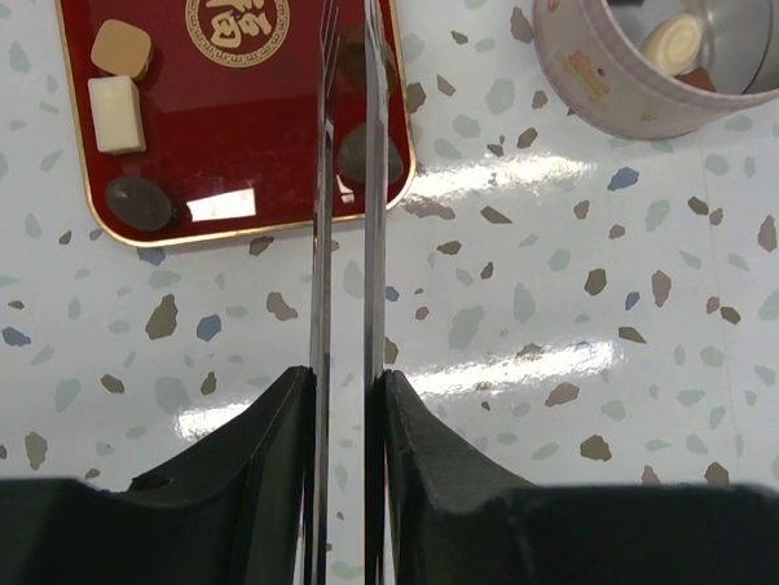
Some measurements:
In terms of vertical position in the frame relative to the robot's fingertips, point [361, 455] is further down.
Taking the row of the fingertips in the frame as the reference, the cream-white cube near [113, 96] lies above it.
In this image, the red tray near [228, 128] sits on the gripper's left.
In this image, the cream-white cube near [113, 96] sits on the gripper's left.
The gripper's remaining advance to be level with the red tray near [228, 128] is 168 millimetres.
